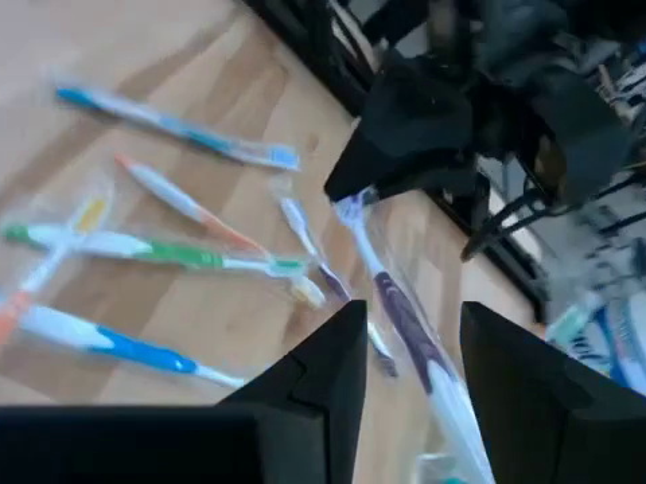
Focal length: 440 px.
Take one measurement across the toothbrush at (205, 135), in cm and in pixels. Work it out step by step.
True span: about 18.7 cm
Opposite edges: (56, 90), (299, 164)
Span in the image = sqrt((299 - 56)^2 + (164 - 90)^2) = 254 px
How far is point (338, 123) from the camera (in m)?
0.50
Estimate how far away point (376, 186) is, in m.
0.23
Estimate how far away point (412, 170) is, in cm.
23.7
